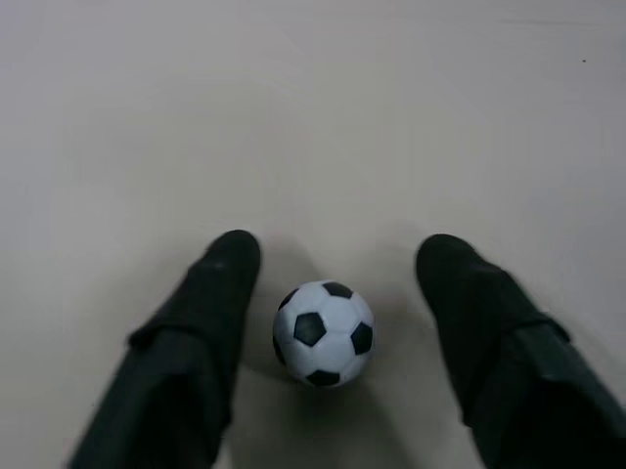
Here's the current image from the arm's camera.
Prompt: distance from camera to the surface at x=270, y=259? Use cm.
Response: 10.6

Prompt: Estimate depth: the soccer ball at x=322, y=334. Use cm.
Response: 8.2

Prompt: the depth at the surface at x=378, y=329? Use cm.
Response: 9.6

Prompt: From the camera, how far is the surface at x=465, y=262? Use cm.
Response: 8.9

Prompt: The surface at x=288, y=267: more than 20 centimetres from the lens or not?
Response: No

